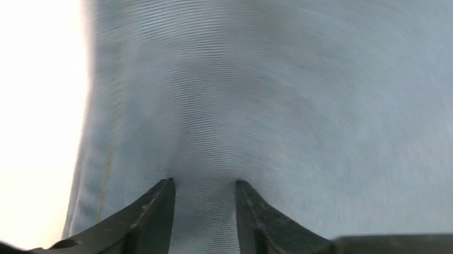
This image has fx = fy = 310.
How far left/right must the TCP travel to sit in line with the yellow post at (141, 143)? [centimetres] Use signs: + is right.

not visible

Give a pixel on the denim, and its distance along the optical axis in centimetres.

(277, 77), 13.2 cm

